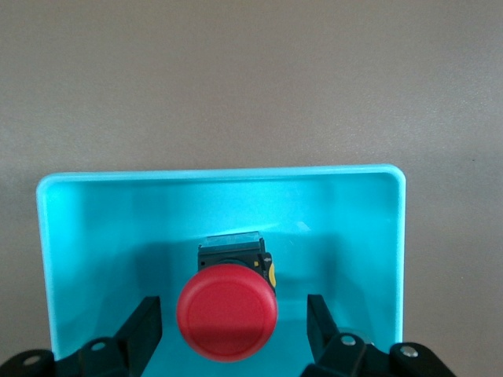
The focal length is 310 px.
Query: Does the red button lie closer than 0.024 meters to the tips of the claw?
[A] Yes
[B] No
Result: [B]
